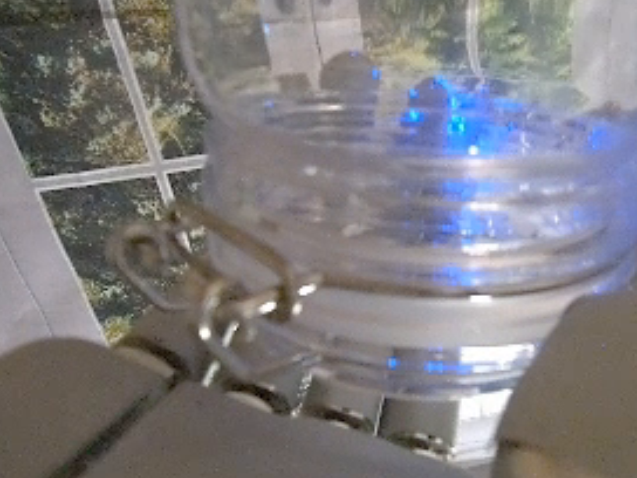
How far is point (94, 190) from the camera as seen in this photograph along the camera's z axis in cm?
57.6

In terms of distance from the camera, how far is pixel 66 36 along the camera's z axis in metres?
0.519

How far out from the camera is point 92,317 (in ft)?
2.087

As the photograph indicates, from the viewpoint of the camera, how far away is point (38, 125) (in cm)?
54.9

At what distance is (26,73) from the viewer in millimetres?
531

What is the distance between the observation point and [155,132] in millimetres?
555

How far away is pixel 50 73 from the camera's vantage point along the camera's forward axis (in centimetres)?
53.2

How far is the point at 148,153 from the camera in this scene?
56.4cm

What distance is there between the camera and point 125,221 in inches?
23.27

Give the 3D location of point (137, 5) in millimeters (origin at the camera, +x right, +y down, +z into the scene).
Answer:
(-149, -183, 511)
